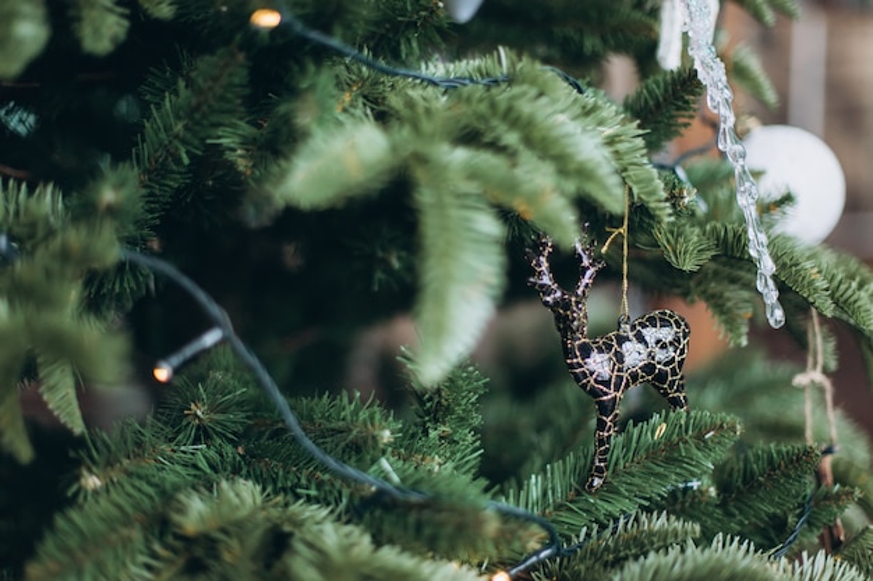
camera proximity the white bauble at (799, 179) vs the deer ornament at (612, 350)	deer ornament
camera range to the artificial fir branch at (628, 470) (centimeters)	48
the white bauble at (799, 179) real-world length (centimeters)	6
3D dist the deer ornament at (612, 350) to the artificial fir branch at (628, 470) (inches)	2
